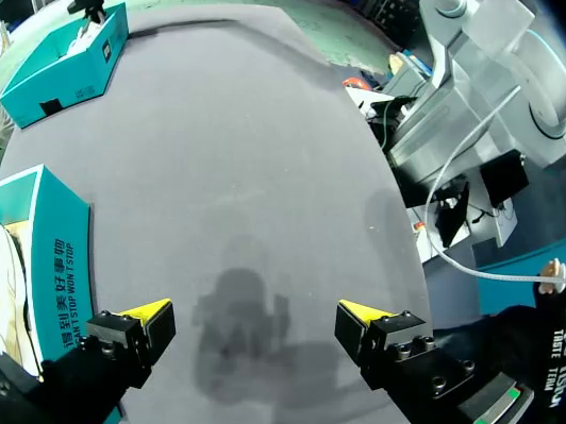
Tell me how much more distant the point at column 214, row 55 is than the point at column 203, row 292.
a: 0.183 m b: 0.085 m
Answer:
a
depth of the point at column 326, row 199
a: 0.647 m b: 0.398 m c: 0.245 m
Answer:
b
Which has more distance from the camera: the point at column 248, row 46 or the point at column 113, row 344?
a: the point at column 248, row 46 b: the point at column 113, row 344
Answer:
a
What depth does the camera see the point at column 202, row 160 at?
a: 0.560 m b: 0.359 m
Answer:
b
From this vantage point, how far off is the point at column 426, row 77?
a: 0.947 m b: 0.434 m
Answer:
a
